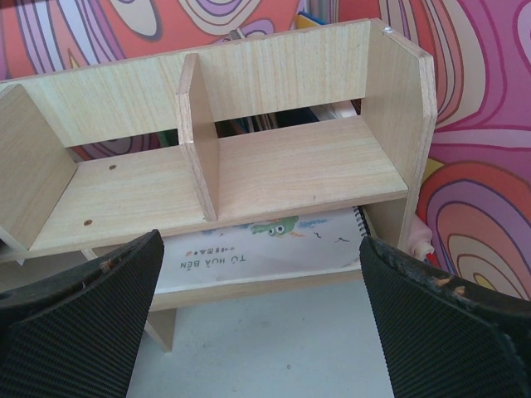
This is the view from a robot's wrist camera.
the spiral notebook near (x=312, y=244) side-to-side offset (meters; use signs: + is right): 0.060
the spiral notebook near (x=312, y=244) distance from lens (meters): 0.410
